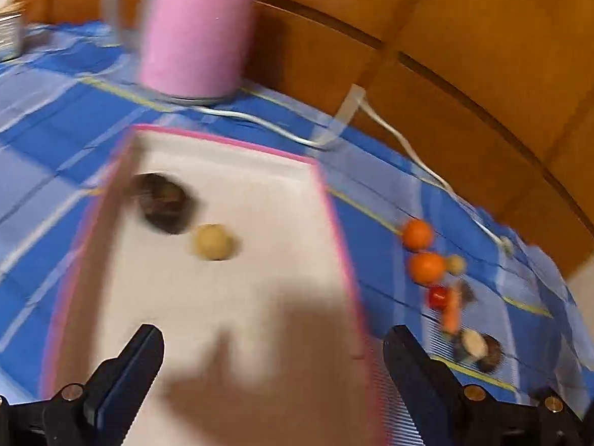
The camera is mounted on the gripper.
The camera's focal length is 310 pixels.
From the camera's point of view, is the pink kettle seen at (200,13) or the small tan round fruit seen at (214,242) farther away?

the pink kettle

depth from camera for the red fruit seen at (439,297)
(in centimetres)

29 centimetres

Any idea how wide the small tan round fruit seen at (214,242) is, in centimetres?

3 centimetres

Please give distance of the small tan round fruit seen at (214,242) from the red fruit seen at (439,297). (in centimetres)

23 centimetres

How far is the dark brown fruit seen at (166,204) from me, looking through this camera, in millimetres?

216 millimetres

